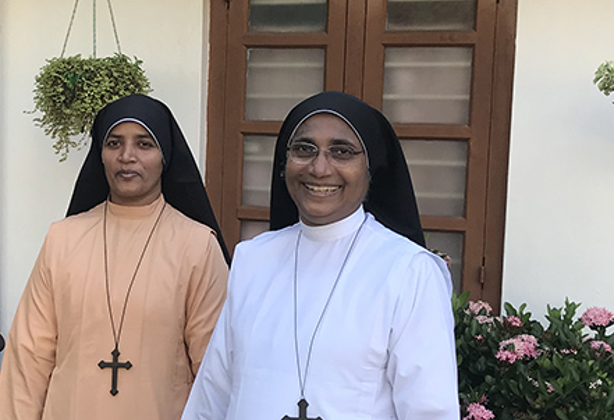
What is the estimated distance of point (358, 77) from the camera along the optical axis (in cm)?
440

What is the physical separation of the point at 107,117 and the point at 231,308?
0.71m

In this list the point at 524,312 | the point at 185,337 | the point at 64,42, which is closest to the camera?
the point at 185,337

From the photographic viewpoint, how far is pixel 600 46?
414 centimetres

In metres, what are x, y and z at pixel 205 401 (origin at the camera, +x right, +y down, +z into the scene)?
(-0.25, 0.46, 2.72)

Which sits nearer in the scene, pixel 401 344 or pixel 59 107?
pixel 401 344

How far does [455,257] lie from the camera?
172 inches

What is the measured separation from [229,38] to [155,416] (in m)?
1.97

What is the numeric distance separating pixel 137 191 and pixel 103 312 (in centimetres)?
34

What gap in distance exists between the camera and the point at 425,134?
14.2 feet

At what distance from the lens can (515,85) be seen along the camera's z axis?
4.22 m

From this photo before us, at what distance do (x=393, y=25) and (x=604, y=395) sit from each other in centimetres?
169

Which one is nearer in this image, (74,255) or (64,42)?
(74,255)

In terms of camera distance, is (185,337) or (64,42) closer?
(185,337)

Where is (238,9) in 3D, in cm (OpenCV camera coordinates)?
(-27, -80, 452)

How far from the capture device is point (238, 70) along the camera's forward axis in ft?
14.9

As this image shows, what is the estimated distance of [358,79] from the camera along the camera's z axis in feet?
14.4

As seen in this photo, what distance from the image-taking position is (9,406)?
3110mm

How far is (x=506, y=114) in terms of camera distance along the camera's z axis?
13.9 ft

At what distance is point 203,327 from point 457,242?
1.57 metres

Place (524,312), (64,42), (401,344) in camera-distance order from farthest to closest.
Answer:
(64,42) → (524,312) → (401,344)

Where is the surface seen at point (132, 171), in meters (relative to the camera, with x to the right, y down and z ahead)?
(-0.47, -0.10, 3.05)

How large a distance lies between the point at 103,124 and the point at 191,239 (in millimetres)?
397
